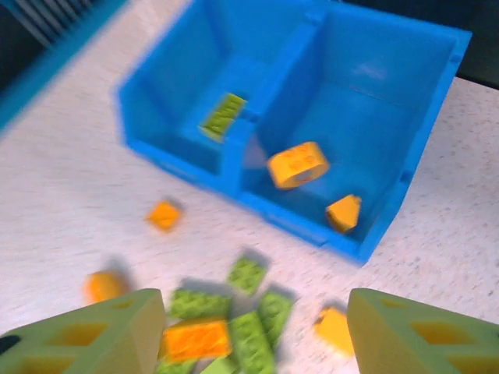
Tell me how much farther the gripper must advance to line up with the orange lego at (198, 339). (Unit: inches)
5.2

Is the fingertip distance to the lime green lego at (221, 120) shorter than 33 inches?
Yes.

gripper has to go left to reach the orange lego at (198, 339)?
Yes.

